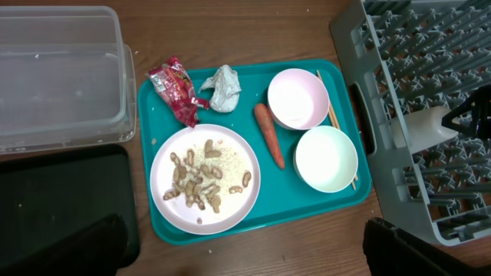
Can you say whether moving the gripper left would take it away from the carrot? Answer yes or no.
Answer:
Yes
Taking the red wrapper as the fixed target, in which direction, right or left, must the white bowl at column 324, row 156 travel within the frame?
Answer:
Left
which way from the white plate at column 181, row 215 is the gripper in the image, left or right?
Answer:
Right
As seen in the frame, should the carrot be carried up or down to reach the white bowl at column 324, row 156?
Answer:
Down
